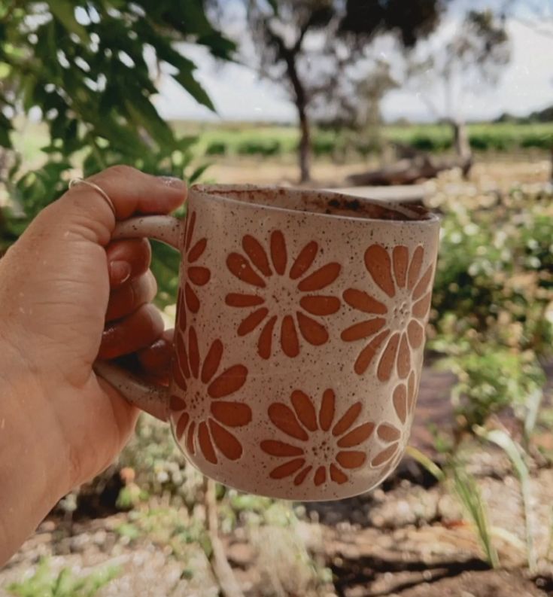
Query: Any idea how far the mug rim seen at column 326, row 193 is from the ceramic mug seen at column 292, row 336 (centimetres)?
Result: About 7.5 cm, straight-line.
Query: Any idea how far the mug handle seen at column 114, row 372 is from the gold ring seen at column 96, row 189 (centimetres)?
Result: About 6.4 cm, straight-line.
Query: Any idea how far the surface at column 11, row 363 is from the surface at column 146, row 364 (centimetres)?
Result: About 5.7 cm, straight-line.
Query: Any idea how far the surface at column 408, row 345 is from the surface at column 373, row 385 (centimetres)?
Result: About 1.7 cm, straight-line.
